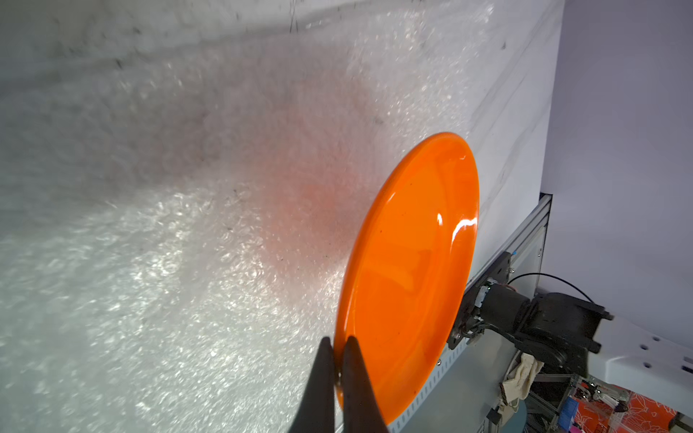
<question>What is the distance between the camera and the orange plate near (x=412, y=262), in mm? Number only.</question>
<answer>149</answer>
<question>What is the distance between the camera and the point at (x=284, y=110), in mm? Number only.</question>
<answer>156</answer>
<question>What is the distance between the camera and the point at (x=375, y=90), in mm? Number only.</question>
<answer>193</answer>
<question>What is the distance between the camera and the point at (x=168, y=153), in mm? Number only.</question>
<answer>127</answer>
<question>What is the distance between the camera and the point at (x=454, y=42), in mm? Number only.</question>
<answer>234</answer>
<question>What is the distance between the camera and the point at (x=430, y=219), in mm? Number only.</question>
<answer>149</answer>
